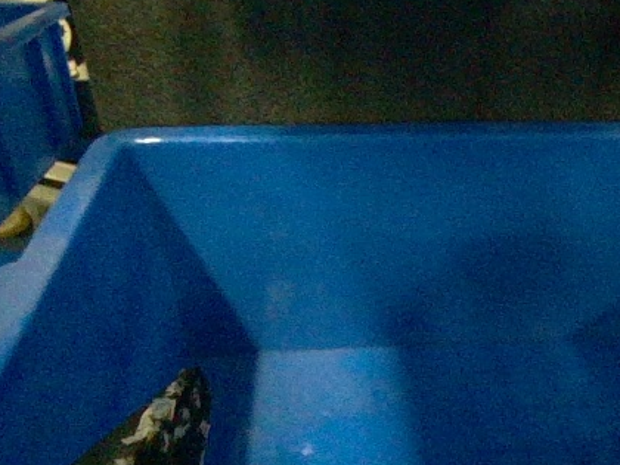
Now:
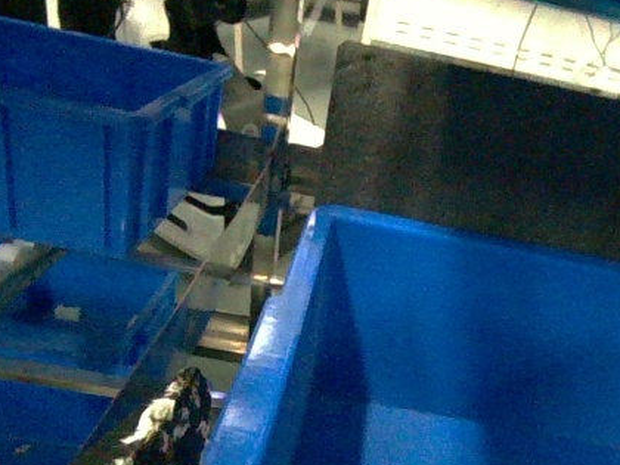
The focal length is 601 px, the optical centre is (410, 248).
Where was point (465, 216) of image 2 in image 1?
[296, 106]
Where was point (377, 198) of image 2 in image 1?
[177, 107]
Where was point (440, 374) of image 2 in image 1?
[328, 304]
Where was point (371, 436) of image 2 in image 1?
[263, 392]
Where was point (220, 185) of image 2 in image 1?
hidden
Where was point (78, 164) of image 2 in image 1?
out of view
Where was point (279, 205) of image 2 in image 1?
hidden
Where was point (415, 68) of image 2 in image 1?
out of view
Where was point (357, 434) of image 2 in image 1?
[247, 394]
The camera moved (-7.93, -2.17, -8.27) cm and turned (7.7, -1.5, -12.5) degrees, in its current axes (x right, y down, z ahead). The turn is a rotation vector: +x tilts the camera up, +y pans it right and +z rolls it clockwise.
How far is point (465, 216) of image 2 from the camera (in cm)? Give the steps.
Same point in image 1: (296, 106)
Lens distortion: small
Corrected for the turn = (296, 106) rotated by (-7.7, 1.5, 12.5) degrees = (339, 170)
Disparity in x = 339 - 465 = -126 px
Pixels from centre = 339 - 410 = -71 px
Depth = (focal length × move right - pixels from centre × move ahead) / disparity = (601 × (-7.93) - (-71) × (-8.27)) / (-126) = (-4765.93 - 587.17) / (-126) = -5353.1 / (-126) = 42.5 cm
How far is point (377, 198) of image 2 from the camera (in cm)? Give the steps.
Same point in image 1: (177, 107)
Lens distortion: small
Corrected for the turn = (177, 107) rotated by (-7.7, 1.5, 12.5) degrees = (227, 147)
Disparity in x = 227 - 377 = -150 px
Pixels from centre = 227 - 410 = -183 px
Depth = (focal length × move right - pixels from centre × move ahead) / disparity = (601 × (-7.93) - (-183) × (-8.27)) / (-150) = (-4765.93 - 1513.41) / (-150) = -6279.34 / (-150) = 41.9 cm
